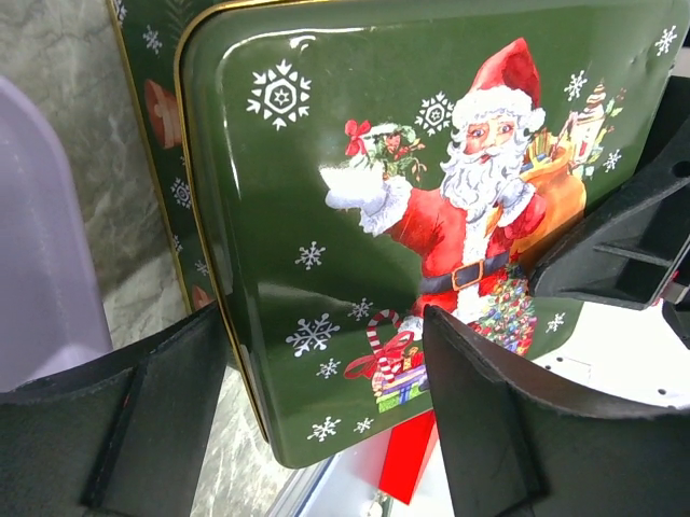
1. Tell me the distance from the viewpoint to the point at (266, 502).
345 millimeters
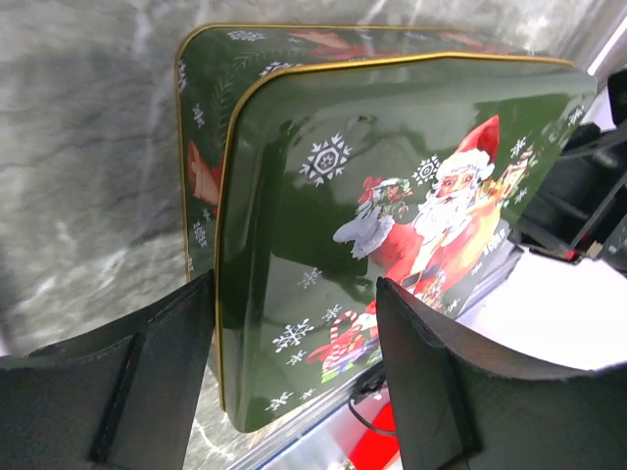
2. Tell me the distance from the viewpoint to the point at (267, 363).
145 millimeters
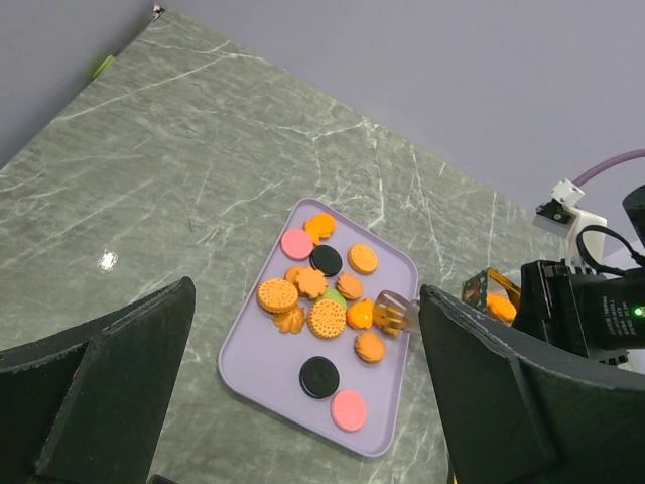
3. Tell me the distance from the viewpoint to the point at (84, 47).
521 millimeters
